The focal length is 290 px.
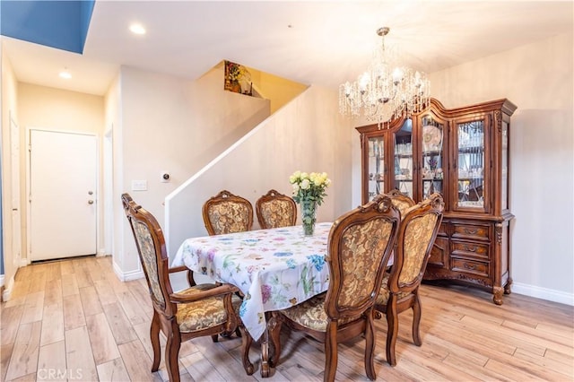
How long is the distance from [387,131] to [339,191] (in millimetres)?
1304

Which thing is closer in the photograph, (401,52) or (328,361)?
(328,361)

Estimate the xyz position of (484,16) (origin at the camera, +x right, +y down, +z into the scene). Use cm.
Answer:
(169, -149, 249)

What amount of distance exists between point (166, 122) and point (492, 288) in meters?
4.21

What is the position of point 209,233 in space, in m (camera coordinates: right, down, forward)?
(-0.72, 0.39, 2.71)

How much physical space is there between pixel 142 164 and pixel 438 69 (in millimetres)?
3929

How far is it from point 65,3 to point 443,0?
12.4 ft

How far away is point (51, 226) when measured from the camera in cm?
446

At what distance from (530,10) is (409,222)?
2.22 metres

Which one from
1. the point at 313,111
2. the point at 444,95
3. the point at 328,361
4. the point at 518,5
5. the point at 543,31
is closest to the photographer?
the point at 328,361

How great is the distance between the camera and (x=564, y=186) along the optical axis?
9.37 ft

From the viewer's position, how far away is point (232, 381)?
1752mm

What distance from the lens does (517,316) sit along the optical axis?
8.53ft

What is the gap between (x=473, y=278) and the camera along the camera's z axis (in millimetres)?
3021

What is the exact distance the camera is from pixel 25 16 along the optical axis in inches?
117

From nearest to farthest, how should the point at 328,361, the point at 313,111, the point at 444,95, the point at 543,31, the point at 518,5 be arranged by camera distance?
the point at 328,361
the point at 518,5
the point at 543,31
the point at 444,95
the point at 313,111

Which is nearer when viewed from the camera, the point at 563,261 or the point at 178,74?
the point at 563,261

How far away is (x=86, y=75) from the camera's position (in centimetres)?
390

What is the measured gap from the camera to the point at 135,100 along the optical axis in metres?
3.62

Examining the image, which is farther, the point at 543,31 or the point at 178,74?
the point at 178,74

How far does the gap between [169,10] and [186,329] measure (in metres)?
2.42

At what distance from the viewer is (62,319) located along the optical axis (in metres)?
2.56

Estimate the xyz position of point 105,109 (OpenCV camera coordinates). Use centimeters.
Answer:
(-290, -129, 465)
